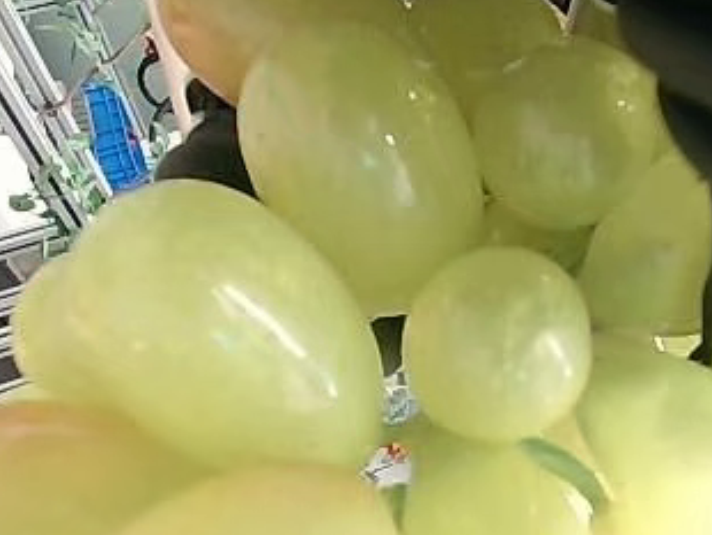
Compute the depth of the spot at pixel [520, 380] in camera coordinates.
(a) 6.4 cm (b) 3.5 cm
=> a
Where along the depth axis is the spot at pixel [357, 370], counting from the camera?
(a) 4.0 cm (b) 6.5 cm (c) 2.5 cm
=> b
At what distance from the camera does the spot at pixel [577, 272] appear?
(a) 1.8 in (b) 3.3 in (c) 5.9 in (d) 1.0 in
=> b
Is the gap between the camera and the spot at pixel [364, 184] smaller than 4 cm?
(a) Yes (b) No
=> b
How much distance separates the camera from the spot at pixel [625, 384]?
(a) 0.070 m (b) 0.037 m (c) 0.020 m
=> a
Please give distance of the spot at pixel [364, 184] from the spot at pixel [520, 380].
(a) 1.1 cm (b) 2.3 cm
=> b
